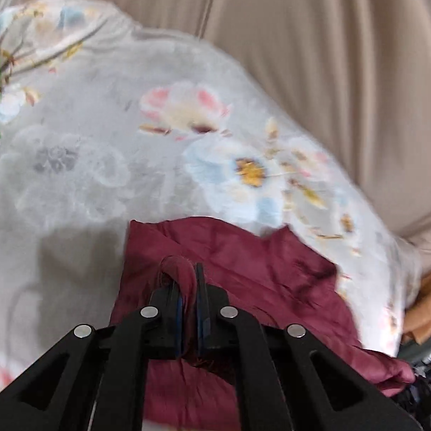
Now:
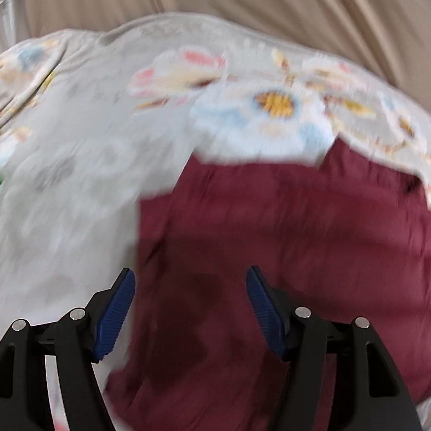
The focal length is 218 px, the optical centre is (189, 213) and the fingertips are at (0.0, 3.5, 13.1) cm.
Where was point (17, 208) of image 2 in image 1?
[12, 177]
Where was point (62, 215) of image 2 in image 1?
[58, 206]
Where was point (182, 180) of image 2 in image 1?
[163, 215]
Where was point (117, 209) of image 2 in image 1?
[107, 222]
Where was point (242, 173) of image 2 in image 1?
[205, 224]
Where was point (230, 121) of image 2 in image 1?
[211, 174]
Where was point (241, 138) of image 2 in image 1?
[214, 193]
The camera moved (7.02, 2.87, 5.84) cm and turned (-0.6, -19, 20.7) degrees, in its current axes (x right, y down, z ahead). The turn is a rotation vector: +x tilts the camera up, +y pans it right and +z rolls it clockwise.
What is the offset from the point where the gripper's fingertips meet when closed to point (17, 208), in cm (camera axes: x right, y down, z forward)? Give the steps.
Same point in image 1: (12, 177)
Lens distortion: significant, but it mostly cancels in the depth
With the camera's turn undone = (12, 177) rotated by (0.6, 19, -20.7) degrees = (107, 223)
Parallax in x = 107 - 17 = 90 px
Pixels from centre = 107 - 189 = -82 px
Depth = (focal length × move right - pixels from centre × move ahead) / parallax = (218 × 7.02 - (-82) × 5.84) / 90 = (1530.36 - (-478.88)) / 90 = 2009.24 / 90 = 22.3 cm
Right of the camera ≈ -22.8 cm
Down from the camera ≈ -0.7 cm
Offset = (right, down, depth) - fingertips = (-22.8, -0.7, 22.3) - (0.0, 3.5, 13.1) = (-22.8, -4.2, 9.2) cm
Would closing now pinch that exact spot? no
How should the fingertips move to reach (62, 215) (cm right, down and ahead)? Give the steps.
Same point in image 1: (58, 206)
Lens distortion: significant, but it mostly cancels in the depth
With the camera's turn undone = (58, 206) rotated by (0.6, 19, -20.7) degrees = (146, 234)
Parallax in x = 146 - 62 = 84 px
Pixels from centre = 146 - 189 = -43 px
Depth = (focal length × move right - pixels from centre × move ahead) / parallax = (218 × 7.02 - (-43) × 5.84) / 84 = (1530.36 - (-251.12)) / 84 = 1781.48 / 84 = 21.2 cm
Right of the camera ≈ -13.9 cm
Down from the camera ≈ 0.2 cm
Offset = (right, down, depth) - fingertips = (-13.9, 0.2, 21.2) - (0.0, 3.5, 13.1) = (-13.9, -3.3, 8.1) cm
Would closing now pinch that exact spot? no
